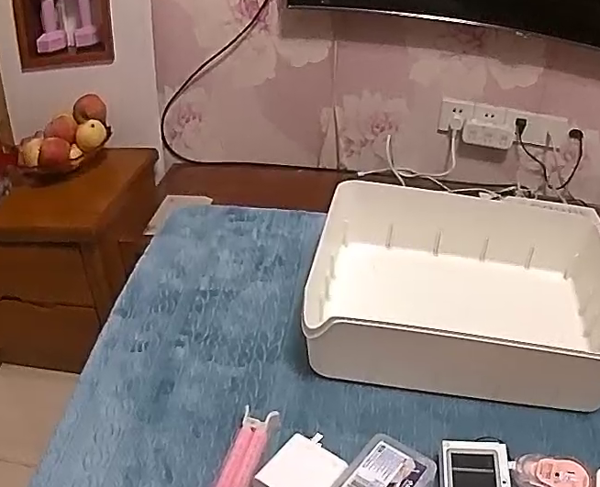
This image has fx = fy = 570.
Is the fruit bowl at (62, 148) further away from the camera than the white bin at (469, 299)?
Yes
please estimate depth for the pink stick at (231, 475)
15.7 in
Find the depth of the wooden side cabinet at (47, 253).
44.6 in
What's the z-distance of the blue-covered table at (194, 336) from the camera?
22.0 in
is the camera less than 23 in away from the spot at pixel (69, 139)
No
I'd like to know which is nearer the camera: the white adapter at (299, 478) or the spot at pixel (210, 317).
The white adapter at (299, 478)
